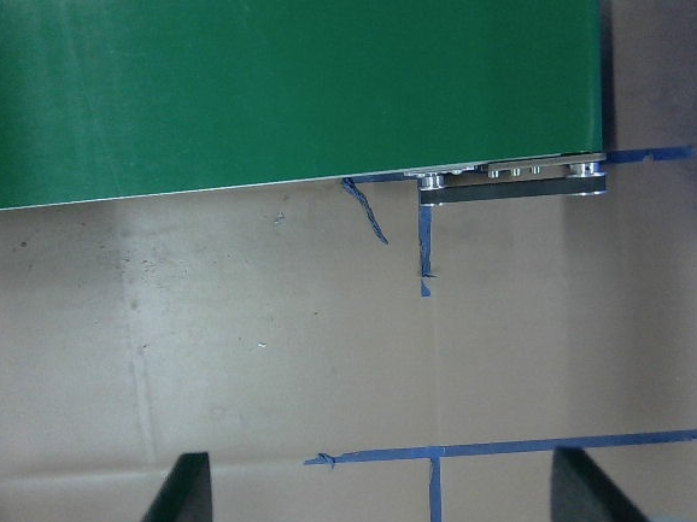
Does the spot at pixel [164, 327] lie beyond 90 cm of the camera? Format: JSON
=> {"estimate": false}
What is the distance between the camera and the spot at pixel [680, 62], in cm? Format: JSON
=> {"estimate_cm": 43.7}
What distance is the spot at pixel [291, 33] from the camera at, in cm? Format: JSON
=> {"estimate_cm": 36.8}
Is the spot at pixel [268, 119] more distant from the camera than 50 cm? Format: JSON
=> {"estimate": false}
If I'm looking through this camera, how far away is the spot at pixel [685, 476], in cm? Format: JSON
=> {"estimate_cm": 49.0}
